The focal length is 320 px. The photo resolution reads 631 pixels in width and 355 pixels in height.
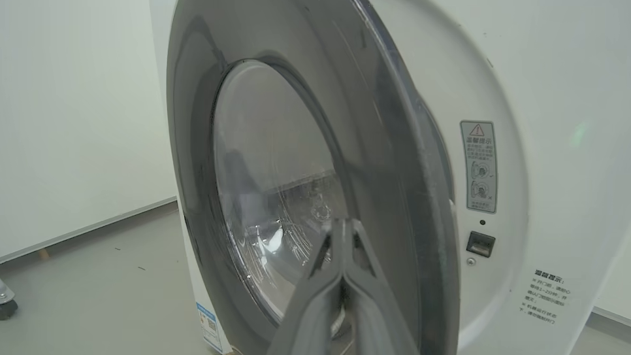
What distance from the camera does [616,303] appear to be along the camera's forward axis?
0.686 meters

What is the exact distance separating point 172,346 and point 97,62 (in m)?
0.851

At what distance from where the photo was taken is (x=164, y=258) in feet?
3.489

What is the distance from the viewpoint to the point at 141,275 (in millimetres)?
972

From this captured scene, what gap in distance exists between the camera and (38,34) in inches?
35.45

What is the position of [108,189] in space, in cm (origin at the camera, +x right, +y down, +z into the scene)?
(-70.4, 4.1, 111.4)

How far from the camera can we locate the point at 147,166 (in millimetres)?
1194

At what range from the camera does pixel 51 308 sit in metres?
0.818

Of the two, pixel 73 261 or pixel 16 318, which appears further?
pixel 73 261

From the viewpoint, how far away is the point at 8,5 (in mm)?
843

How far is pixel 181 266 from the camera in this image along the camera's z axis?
3.324 feet

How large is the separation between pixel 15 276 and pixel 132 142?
0.558 metres

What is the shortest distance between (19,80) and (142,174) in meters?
0.418

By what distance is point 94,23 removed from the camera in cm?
98.8

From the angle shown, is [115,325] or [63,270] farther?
[63,270]

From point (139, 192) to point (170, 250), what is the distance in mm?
253

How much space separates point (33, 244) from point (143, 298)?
43.6 cm

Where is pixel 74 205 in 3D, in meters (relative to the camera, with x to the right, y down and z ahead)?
(-0.781, 0.091, 1.051)

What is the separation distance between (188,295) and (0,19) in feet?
2.734

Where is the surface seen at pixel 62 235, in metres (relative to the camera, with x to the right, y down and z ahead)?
(-0.827, 0.187, 1.042)
